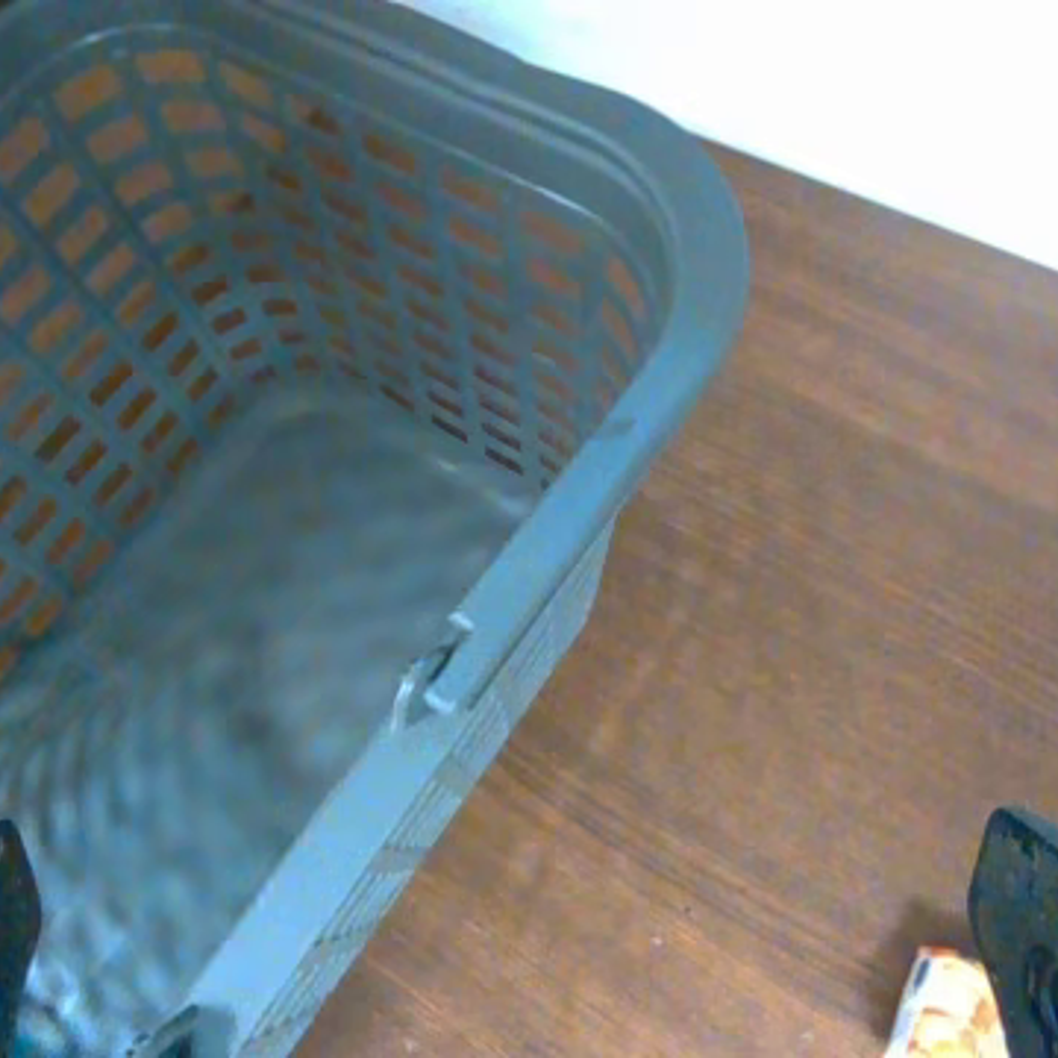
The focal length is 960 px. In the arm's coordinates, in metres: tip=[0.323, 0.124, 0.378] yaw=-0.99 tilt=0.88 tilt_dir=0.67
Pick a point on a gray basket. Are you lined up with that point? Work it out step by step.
Gray basket: pixel (133, 421)
Going straight down, the gripper lands at: (601, 937)
Offset right in the picture ≈ -0.228 m
Offset up in the picture ≈ 0.242 m
Picture right, in the arm's axes = (cos(yaw), sin(yaw)) = (cos(-0.99), sin(-0.99)) = (0.549, -0.836)
Picture up, in the arm's axes = (-sin(yaw), cos(yaw)) = (0.836, 0.549)
Move = offset right × picture right + offset up × picture up = -0.228 × (0.549, -0.836) + 0.242 × (0.836, 0.549) = (0.077, 0.323) m
Goal = tip + move = (0.323, 0.124) + (0.077, 0.323) = (0.400, 0.447) m
Length of the move = √(0.077² + 0.323²) = 0.332 m
Lined up (within 0.02 m)? 0.332 ≥ 0.02, so no
